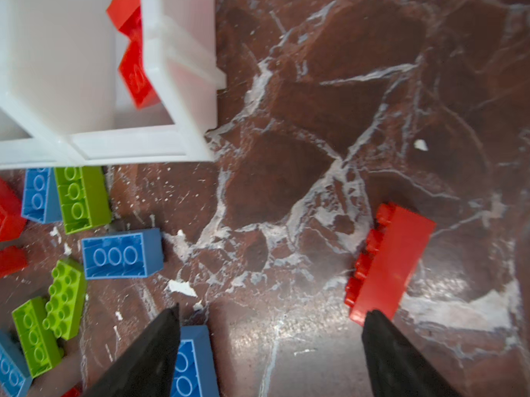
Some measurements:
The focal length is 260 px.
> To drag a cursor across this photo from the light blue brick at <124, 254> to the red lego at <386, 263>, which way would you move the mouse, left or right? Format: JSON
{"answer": "right"}
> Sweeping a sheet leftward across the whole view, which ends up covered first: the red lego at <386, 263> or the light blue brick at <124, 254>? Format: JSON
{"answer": "the red lego"}
